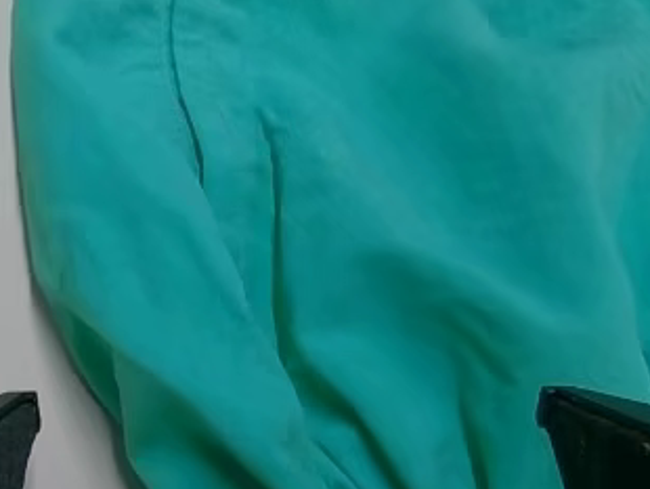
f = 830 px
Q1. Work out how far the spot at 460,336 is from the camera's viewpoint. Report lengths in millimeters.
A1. 131 millimeters

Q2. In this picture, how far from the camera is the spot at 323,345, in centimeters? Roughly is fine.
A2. 13 centimeters

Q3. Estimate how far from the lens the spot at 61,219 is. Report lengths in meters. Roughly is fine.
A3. 0.12 meters

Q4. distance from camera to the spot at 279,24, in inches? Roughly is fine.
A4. 7 inches

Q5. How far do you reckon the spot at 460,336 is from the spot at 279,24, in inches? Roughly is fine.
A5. 3 inches

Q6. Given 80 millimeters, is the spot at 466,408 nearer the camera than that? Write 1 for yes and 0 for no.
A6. 0

